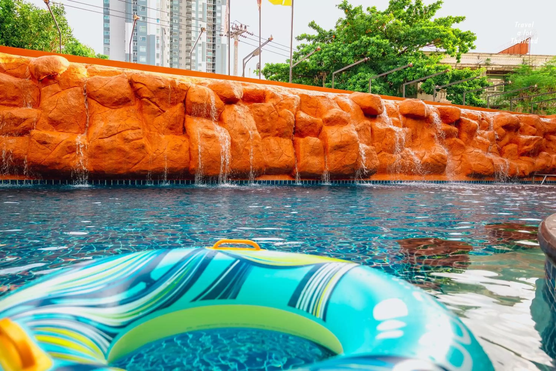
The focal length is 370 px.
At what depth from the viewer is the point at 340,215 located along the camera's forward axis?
532 centimetres

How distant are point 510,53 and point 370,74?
22939 millimetres

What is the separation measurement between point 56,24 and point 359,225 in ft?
42.5

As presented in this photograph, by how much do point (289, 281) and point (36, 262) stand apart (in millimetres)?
2157

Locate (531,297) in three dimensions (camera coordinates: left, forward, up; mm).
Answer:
(-1594, 2311, -708)

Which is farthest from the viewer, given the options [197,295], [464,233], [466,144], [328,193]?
[466,144]

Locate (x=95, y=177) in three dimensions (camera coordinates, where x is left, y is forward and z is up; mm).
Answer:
(4413, 8883, 182)

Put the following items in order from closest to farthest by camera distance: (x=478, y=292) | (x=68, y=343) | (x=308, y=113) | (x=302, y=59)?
(x=68, y=343)
(x=478, y=292)
(x=308, y=113)
(x=302, y=59)

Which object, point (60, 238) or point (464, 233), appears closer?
point (60, 238)

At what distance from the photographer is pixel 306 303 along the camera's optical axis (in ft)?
5.45

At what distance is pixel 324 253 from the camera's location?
3.23 meters

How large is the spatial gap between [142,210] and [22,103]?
5623 millimetres

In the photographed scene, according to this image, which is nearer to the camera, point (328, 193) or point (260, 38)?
point (328, 193)

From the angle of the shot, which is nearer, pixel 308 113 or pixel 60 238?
pixel 60 238

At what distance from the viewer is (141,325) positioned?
164cm

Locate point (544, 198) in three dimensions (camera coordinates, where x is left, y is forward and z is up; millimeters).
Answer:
(-6140, 8438, -296)

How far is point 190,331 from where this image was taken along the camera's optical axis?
1823 mm

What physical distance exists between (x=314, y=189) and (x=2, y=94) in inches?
296

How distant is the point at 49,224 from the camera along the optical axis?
416 centimetres

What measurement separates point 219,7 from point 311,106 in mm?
78421

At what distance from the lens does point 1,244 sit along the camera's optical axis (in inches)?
128

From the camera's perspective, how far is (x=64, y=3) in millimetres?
14766

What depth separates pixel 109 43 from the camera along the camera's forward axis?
73.9 m
